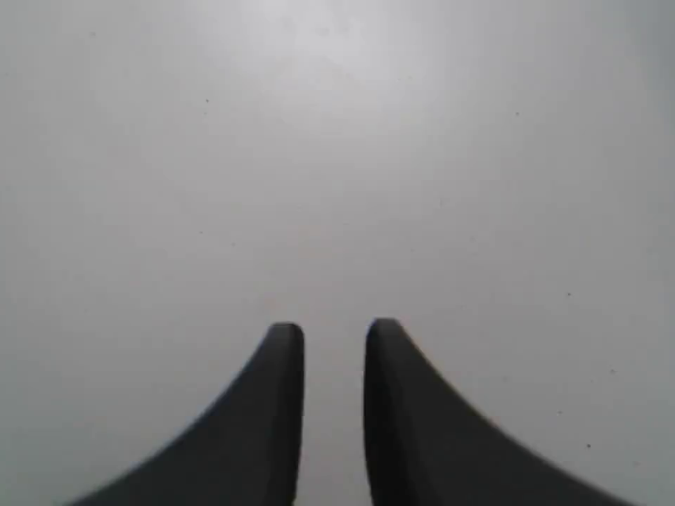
Input: How far away from the viewer does the spot at pixel (246, 123) sit? Tell me briefly.
Output: Close to 23.3 cm.
Input: Camera-to-spot at pixel (517, 351) range? Tell me briefly.
Output: 24.1 cm.
Input: how far away is the spot at pixel (336, 408) from the camera in this shot
Tell me briefly.
Output: 23.6 cm.
Input: Along the viewing direction, how far away is the spot at pixel (505, 182)? Tell me briefly.
Output: I'd say 24.0 cm.
